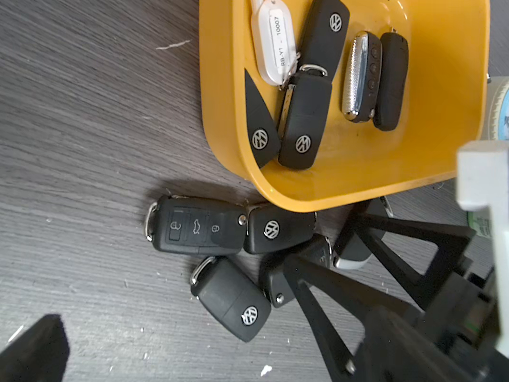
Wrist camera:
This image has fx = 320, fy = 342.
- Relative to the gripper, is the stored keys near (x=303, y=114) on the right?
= Yes.
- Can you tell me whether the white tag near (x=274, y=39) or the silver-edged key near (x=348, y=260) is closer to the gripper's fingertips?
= white tag
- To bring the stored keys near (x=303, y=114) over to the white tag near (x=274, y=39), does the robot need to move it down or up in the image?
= up
